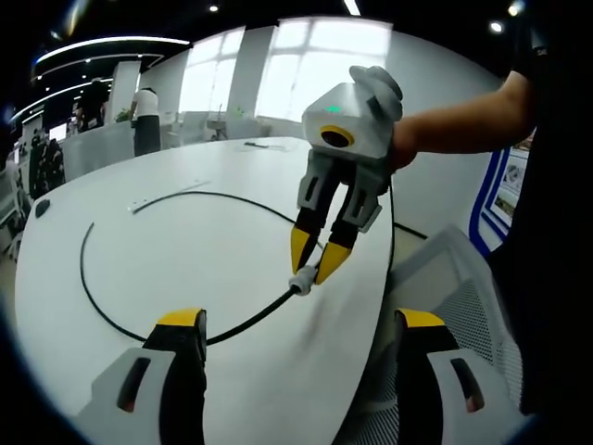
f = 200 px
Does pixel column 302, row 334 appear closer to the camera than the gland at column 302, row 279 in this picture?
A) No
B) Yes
A
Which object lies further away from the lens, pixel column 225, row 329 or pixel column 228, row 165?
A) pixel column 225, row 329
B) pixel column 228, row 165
B
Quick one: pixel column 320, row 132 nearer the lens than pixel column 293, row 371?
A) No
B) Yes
B
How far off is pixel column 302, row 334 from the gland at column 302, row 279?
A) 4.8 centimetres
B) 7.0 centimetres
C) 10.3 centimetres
C
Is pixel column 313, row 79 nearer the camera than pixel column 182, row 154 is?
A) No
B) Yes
A
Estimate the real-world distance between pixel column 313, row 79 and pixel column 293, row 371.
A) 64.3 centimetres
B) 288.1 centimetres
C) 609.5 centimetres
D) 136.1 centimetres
B
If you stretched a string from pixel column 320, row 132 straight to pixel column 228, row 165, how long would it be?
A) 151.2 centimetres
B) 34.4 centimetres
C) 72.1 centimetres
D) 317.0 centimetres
C
